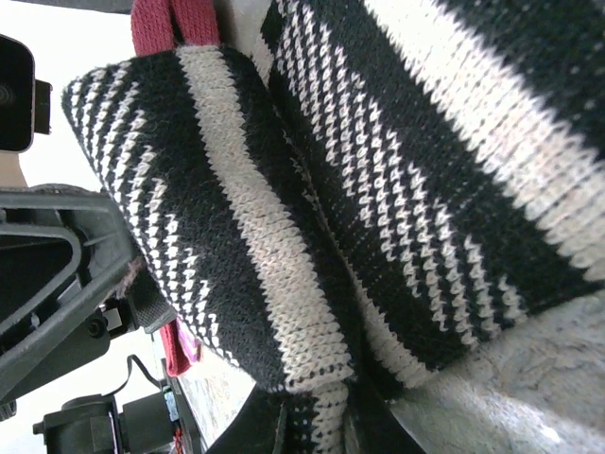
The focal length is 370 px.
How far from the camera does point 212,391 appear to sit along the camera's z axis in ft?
0.944

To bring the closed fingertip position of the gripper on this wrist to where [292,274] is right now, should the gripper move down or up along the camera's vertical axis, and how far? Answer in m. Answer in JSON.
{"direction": "up", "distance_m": 0.025}

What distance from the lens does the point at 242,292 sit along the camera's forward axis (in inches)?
2.93

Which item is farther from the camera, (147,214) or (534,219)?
(147,214)

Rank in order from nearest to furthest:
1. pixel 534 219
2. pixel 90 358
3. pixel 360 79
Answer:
pixel 534 219, pixel 360 79, pixel 90 358

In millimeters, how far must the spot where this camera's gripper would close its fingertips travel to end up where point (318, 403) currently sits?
27

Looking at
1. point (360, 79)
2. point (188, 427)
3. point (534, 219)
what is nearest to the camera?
point (534, 219)

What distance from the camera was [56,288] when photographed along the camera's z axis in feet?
0.274

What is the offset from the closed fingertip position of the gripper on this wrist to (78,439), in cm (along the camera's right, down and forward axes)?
(-24.7, 19.4, 30.0)

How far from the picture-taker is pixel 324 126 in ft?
0.274

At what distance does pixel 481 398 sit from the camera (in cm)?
6.6

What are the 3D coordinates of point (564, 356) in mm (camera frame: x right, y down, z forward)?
(37, 18, 52)

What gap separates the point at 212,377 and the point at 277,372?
9.32 inches

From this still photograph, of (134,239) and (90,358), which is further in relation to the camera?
(90,358)

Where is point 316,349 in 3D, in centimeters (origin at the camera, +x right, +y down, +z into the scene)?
(0.2, 2.3, 7.0)

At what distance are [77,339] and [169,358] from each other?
20.3 cm

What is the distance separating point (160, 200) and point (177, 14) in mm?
88

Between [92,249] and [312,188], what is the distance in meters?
0.053

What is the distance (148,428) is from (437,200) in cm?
48.7

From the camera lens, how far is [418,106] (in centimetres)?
6.2

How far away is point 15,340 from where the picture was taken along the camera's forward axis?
0.087m

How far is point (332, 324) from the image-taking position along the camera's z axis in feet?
0.238

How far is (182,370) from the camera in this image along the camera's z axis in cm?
32.4

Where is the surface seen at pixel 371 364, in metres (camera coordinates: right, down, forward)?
(0.015, 0.031, 0.083)

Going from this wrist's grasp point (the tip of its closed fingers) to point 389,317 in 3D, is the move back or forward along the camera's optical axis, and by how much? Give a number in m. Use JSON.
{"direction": "back", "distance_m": 0.019}

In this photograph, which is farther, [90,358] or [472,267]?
[90,358]
